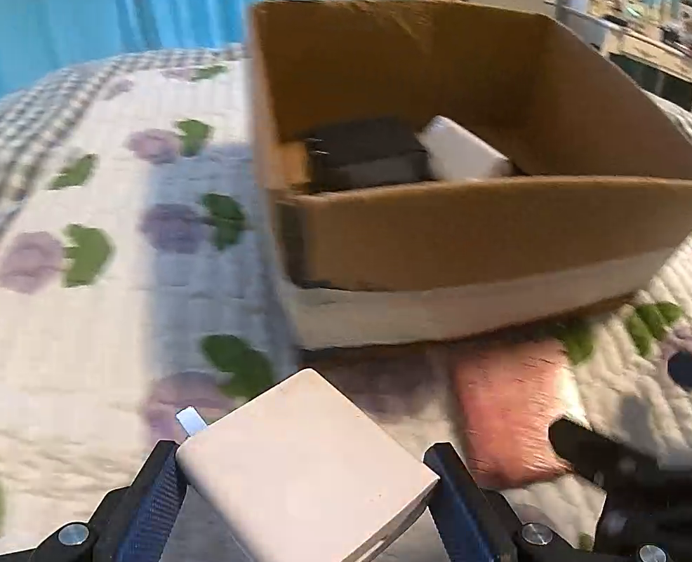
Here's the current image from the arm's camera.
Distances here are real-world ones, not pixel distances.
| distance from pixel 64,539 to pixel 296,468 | 2 inches |
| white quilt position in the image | 38,349 |
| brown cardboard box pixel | 496,229 |
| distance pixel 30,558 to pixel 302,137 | 11 inches |
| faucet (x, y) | Faucet not visible |
